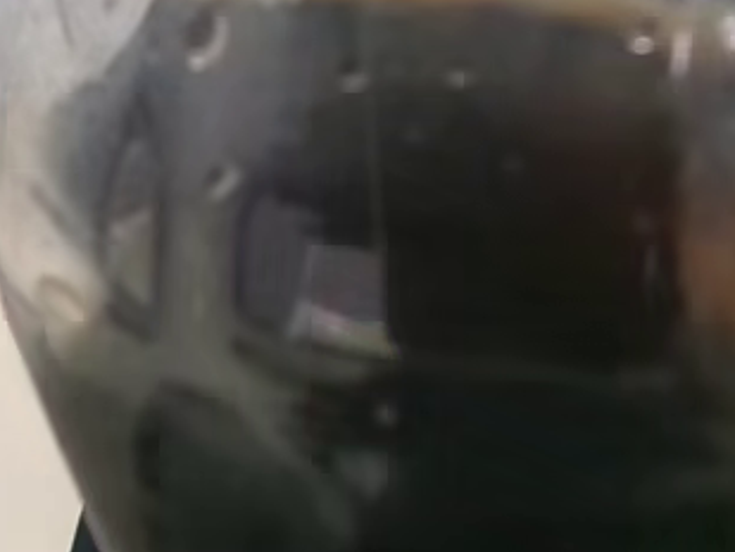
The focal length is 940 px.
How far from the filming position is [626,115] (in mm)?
124

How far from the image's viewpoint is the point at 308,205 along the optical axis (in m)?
0.12

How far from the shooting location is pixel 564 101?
0.12 meters

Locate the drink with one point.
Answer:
[503, 424]

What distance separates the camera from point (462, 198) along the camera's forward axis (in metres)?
0.11
